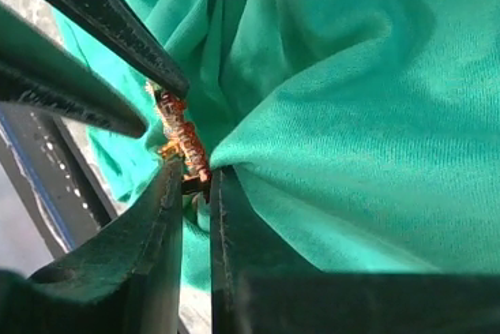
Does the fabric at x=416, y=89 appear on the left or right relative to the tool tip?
Right.
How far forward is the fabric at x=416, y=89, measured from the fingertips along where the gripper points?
Approximately 7 mm.
